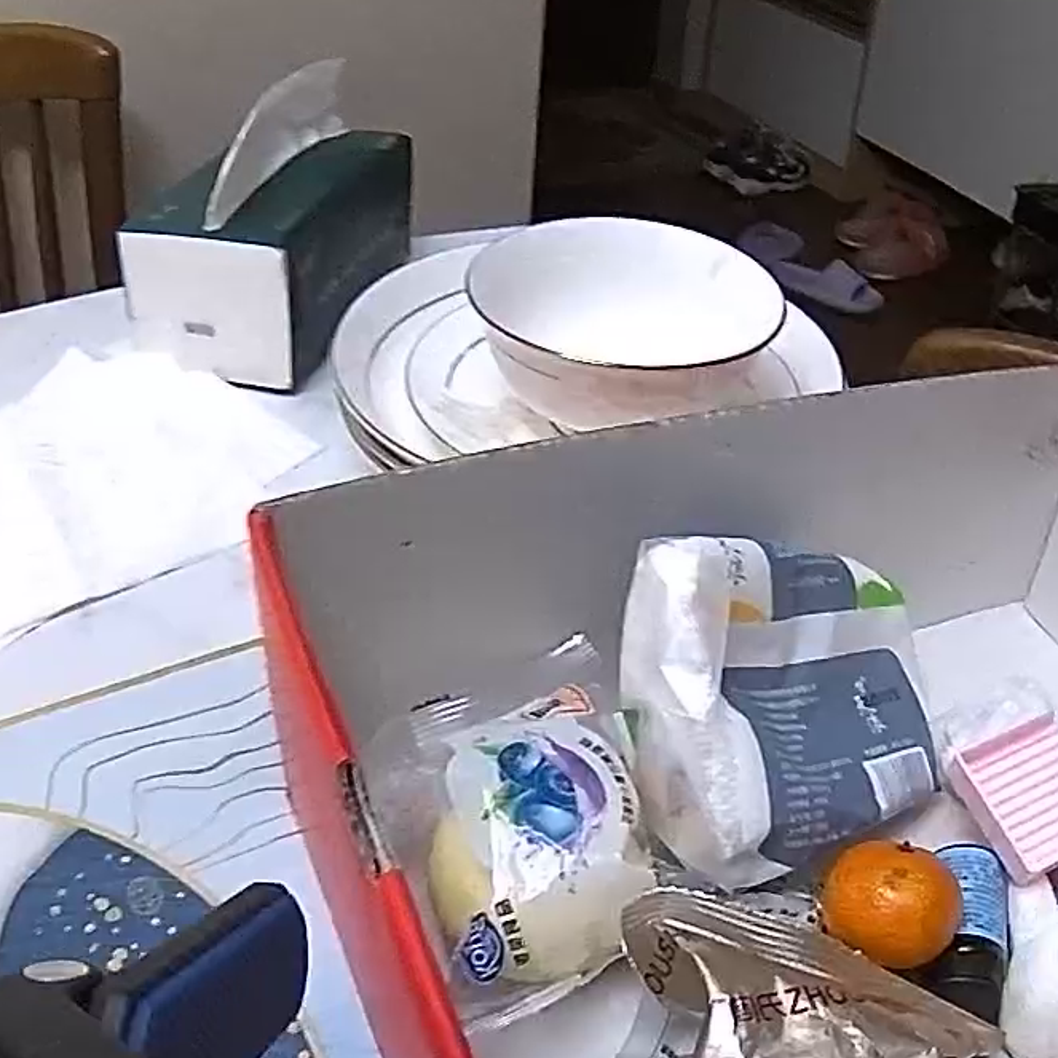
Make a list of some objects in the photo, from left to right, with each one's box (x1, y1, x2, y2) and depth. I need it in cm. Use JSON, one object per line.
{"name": "green tissue box", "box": [120, 131, 413, 389], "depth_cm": 47.2}
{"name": "white plate", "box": [332, 247, 844, 464], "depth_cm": 45.1}
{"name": "clear plastic snack package", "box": [367, 637, 656, 1029], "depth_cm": 29.2}
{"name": "white bowl", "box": [464, 219, 787, 423], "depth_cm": 45.3}
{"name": "white and blue package", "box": [619, 536, 940, 889], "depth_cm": 32.8}

